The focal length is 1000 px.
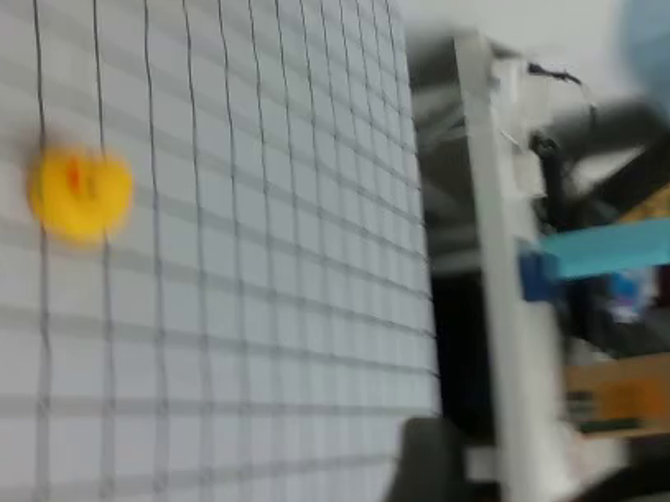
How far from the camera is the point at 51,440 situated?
47.0cm

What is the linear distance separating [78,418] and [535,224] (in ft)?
3.231

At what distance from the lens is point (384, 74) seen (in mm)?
999

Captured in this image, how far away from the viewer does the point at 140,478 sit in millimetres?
529

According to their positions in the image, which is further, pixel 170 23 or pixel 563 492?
pixel 563 492

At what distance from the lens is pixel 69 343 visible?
1.603 feet

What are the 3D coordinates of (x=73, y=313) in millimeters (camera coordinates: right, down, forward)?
(-128, 31, 494)

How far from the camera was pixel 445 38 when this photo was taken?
3.899 ft

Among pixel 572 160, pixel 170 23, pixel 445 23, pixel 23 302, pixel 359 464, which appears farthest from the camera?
pixel 572 160

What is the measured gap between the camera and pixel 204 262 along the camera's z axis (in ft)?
2.015

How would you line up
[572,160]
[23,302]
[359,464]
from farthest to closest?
[572,160], [359,464], [23,302]

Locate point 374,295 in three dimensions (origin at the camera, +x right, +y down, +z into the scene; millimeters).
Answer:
(35, 39, 879)

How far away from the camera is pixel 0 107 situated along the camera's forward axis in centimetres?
47.2

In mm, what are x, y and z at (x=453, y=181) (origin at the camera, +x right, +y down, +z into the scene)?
(166, -97, 1393)

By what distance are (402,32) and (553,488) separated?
1.988 ft

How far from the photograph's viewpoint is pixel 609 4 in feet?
3.684

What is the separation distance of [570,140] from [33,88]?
3.674ft

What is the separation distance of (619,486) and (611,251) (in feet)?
3.043

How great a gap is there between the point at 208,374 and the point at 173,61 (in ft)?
0.624

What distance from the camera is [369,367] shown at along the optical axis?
845 millimetres

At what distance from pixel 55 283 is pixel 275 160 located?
266 millimetres

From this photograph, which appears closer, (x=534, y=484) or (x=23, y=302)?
(x=23, y=302)
